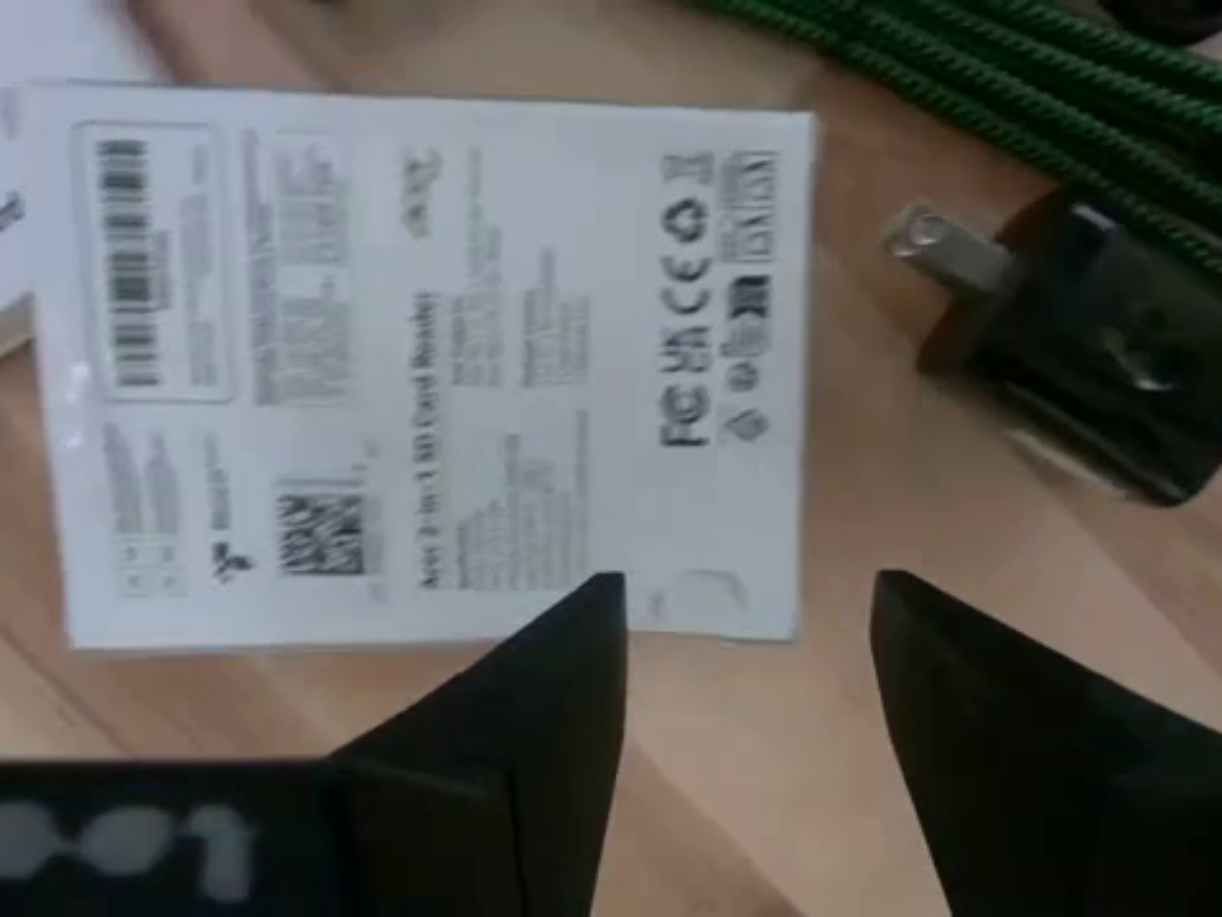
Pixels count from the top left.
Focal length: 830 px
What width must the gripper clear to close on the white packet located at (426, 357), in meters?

About 0.114 meters, judging by the image.

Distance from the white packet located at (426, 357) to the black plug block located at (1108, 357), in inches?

Best guess: 3.9 inches.

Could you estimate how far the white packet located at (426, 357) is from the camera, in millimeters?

Its depth is about 125 millimeters.

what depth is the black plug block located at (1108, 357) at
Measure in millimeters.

Estimated at 112 millimeters.

